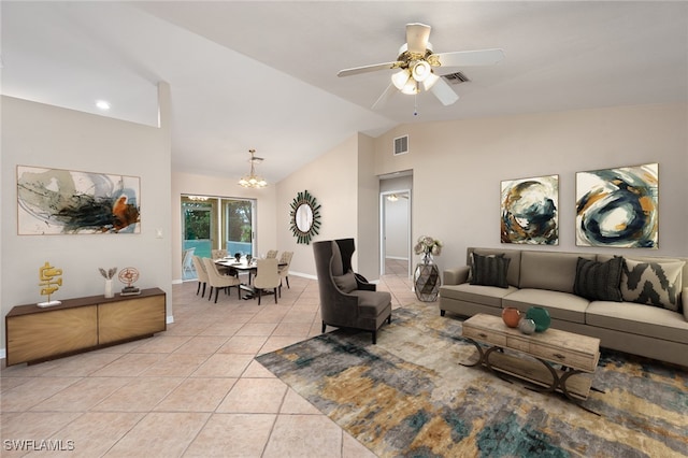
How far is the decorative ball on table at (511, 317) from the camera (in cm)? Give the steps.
Opposite edges: (511, 307), (511, 328)
Real size ≈ 19.0 cm
Size in the image = 328 - 307 = 21 px
Focal length ≈ 280 px
Distance from the camera = focal length · real size / size in the image = 280 · 19.0 / 21 = 253.3 cm
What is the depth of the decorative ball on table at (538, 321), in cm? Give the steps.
Opposite edges: (538, 306), (538, 332)
Real size ≈ 22.8 cm
Size in the image = 332 - 306 = 26 px
Distance from the camera = focal length · real size / size in the image = 280 · 22.8 / 26 = 245.5 cm
